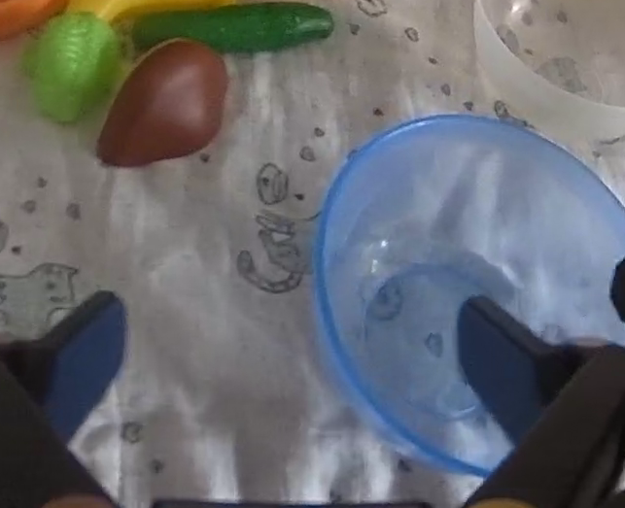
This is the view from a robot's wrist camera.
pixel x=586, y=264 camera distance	24 centimetres
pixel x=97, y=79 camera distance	23 centimetres
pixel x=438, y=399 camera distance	21 centimetres
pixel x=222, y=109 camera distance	25 centimetres
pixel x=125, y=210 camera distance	23 centimetres
